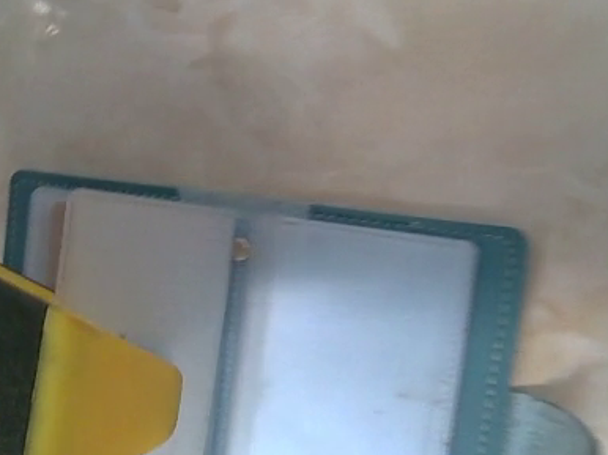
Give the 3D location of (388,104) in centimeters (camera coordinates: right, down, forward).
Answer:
(2.3, -3.3, 17.0)

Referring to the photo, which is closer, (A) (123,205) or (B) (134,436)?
(B) (134,436)

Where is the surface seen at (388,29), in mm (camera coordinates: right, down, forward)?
(23, -54, 170)

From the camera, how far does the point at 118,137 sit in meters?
0.198

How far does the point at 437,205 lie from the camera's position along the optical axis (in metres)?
0.165

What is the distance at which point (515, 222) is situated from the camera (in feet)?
0.519

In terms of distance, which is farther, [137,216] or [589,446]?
[137,216]

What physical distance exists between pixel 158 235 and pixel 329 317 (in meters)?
0.060

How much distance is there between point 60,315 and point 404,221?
95 millimetres

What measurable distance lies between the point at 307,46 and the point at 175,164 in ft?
0.174

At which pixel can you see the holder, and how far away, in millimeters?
[503,348], 155 millimeters

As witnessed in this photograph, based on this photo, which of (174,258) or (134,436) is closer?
(134,436)

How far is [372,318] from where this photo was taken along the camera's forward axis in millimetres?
160

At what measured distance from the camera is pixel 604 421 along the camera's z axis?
0.491 ft

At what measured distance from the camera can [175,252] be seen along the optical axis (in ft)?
0.604

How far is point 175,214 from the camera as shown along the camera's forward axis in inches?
7.39

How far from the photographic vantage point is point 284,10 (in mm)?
181

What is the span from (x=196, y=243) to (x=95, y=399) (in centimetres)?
8.0
